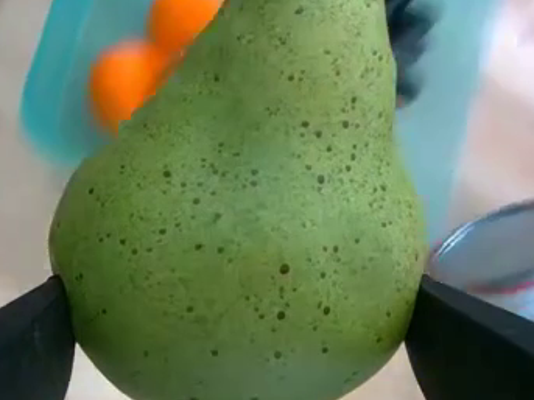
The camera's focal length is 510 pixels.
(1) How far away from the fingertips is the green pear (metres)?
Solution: Looks like 0.03 metres.
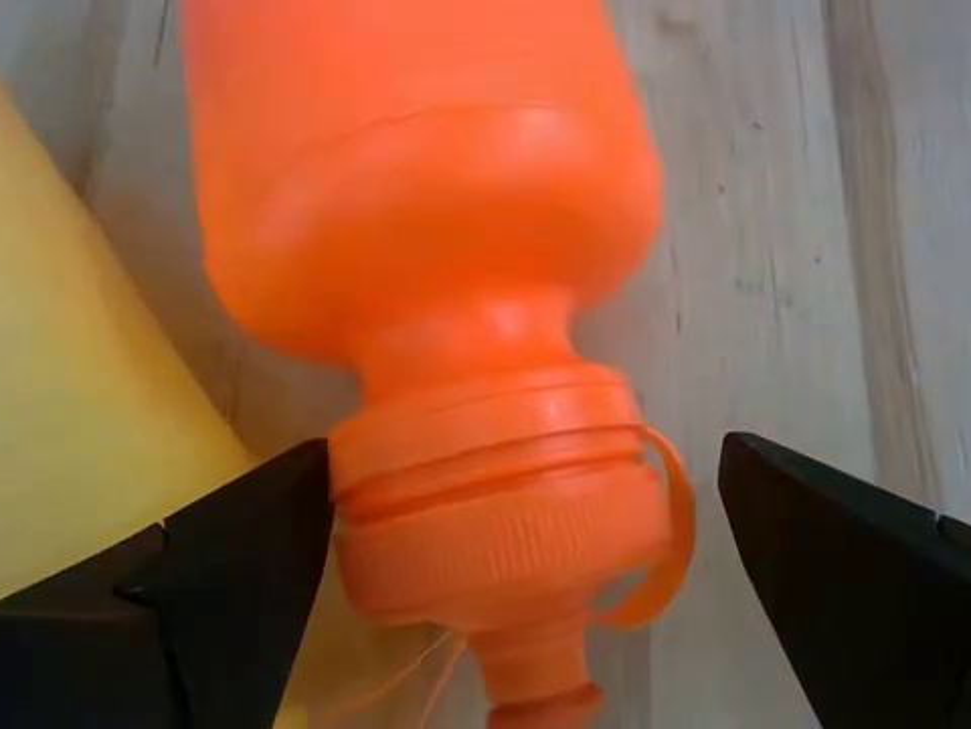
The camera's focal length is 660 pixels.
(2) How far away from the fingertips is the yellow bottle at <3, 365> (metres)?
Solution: Looks like 0.08 metres.
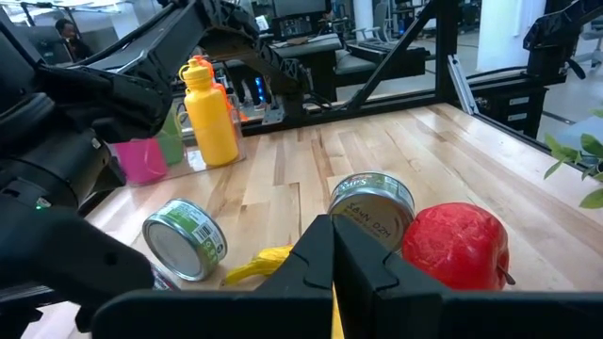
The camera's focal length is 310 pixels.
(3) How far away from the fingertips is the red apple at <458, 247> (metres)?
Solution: Looks like 0.15 metres.
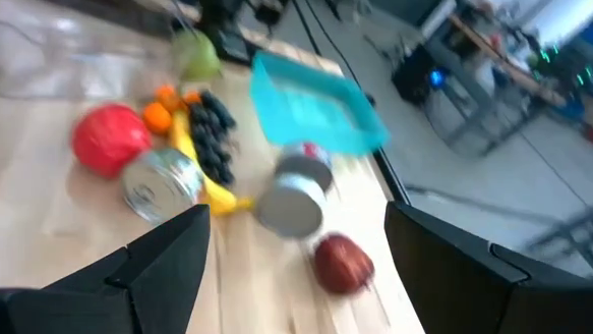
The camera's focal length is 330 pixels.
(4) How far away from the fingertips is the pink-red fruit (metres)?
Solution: Looks like 0.29 metres.
